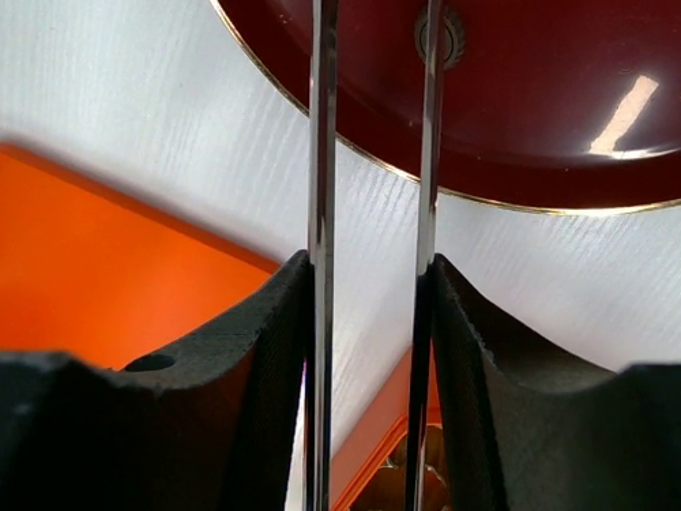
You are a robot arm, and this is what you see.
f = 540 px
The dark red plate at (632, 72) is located 131mm from the end effector's fingertips.
